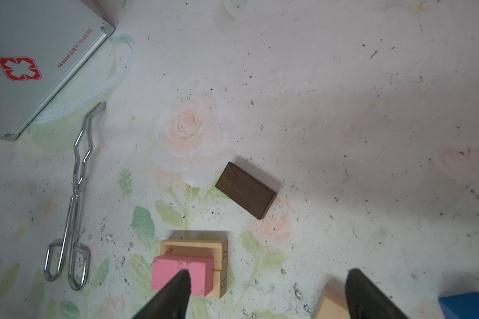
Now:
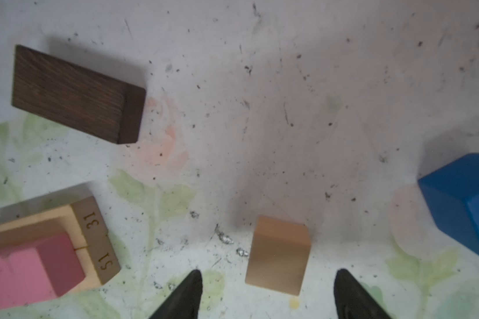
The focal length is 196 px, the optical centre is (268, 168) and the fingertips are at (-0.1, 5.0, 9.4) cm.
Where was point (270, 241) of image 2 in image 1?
[330, 307]
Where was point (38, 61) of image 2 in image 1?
[236, 171]
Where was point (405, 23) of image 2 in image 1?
[432, 201]
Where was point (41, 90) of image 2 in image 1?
[232, 184]
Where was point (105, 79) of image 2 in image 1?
[265, 188]
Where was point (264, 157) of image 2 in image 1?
[335, 249]
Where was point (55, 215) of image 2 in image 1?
[211, 246]
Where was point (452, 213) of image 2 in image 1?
out of view
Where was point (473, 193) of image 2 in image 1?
[468, 317]
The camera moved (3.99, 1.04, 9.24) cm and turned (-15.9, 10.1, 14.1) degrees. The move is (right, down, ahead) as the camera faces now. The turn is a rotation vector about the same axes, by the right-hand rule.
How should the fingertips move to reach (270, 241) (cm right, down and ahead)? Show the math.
In image 1: (330, 307)
Lens distortion: small, but non-square pixels can throw off triangulation
Estimated depth ≈ 9.8 cm
Right of the camera ≈ 0.1 cm
Down from the camera ≈ 3.4 cm
Offset = (right, down, depth) - fingertips = (0.1, 3.4, 9.8) - (-0.1, 5.0, 9.4) = (0.2, -1.6, 0.4) cm
Between the fingers? maybe
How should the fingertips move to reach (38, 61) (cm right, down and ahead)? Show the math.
In image 1: (236, 171)
Lens distortion: small
Without the rotation = (236, 171) rotated by (15.9, -10.1, -14.1) degrees = (193, 128)
Parallax in x = 193 - 38 = 155 px
Pixels from centre = 193 - 268 = -75 px
Depth = (focal length · move right - pixels from centre · move ahead) / parallax = (196 · 3.99 - (-75) · 9.24) / 155 = (782.04 - (-693)) / 155 = 1475.04 / 155 = 9.5 cm
Right of the camera ≈ -11.1 cm
Down from the camera ≈ -5.0 cm
Offset = (right, down, depth) - fingertips = (-11.1, -5.0, 9.5) - (-0.1, 5.0, 9.4) = (-11.0, -10.0, 0.1) cm
Between the fingers? no
